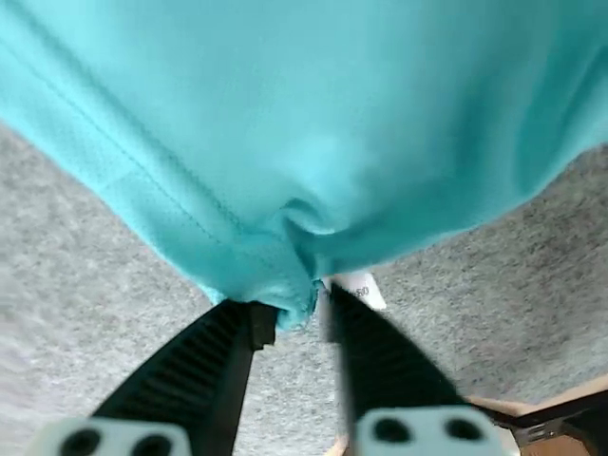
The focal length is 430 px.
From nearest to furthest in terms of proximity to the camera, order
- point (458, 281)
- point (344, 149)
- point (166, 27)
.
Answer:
point (166, 27) → point (344, 149) → point (458, 281)

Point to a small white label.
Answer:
[356,288]

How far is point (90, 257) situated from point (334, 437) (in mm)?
170

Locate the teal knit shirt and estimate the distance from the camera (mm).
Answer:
(313, 113), 105 mm

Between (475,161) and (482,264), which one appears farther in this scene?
(482,264)

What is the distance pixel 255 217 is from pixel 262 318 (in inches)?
1.12

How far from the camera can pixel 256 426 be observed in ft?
0.71

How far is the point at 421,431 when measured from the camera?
0.07 meters

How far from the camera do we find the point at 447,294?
6.61 inches

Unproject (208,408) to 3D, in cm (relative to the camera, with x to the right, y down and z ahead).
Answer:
(-1.6, 3.5, 8.3)

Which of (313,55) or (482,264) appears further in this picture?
(482,264)

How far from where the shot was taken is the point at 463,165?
0.12 meters

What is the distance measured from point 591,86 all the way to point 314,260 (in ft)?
0.27

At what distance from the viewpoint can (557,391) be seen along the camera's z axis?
24.0 centimetres

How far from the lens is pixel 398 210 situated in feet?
0.41

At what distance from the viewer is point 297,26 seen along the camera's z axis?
92 mm

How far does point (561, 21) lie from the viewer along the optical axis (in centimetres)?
9.8

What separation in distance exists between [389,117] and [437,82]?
0.54 inches

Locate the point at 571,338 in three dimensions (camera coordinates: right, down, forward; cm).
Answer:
(13.1, 5.5, 20.4)
